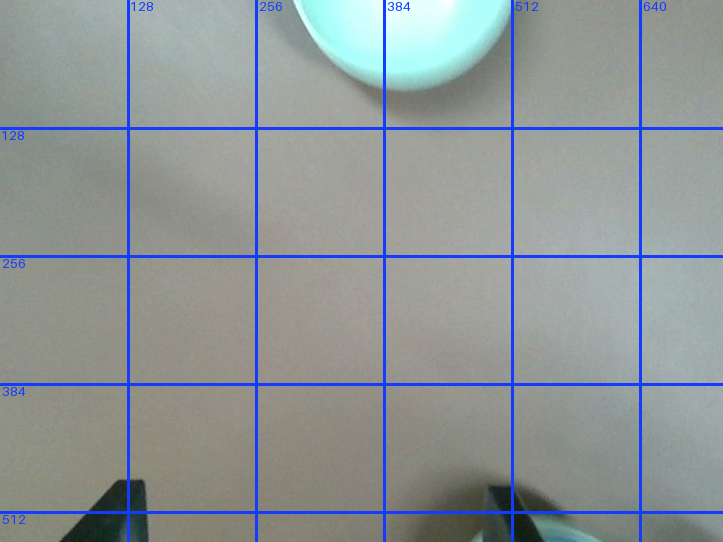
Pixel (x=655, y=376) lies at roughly 43.3cm from the camera.
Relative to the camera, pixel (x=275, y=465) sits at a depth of 45.5cm.
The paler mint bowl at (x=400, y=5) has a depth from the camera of 38.3cm.
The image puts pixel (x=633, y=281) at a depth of 42.3cm.
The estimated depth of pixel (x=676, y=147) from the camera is 40.7cm.
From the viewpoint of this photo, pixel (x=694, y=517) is 44.9cm away.
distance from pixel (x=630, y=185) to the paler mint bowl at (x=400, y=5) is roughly 20.3cm
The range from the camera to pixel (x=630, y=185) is 41.2cm.
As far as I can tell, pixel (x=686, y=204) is 41.3cm from the camera.
